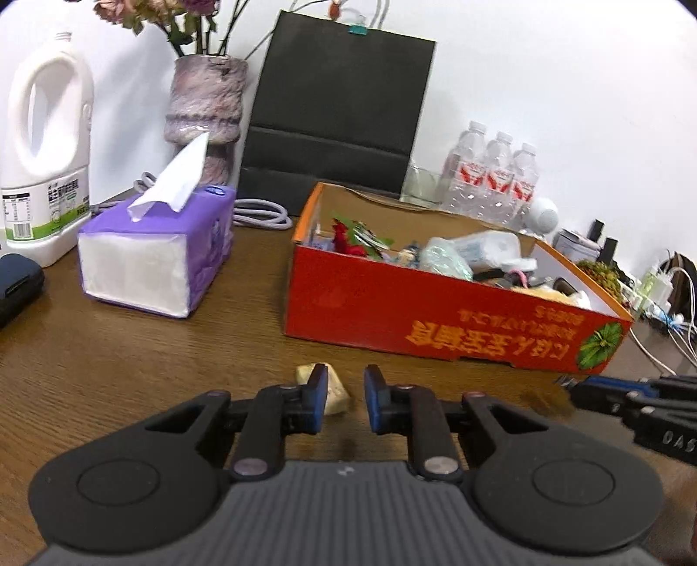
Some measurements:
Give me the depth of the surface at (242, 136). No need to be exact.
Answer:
~49 cm
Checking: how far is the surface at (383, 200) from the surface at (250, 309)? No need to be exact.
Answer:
~22 cm
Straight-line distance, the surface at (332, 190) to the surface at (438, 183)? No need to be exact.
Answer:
~30 cm
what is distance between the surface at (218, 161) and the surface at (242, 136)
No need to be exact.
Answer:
~7 cm
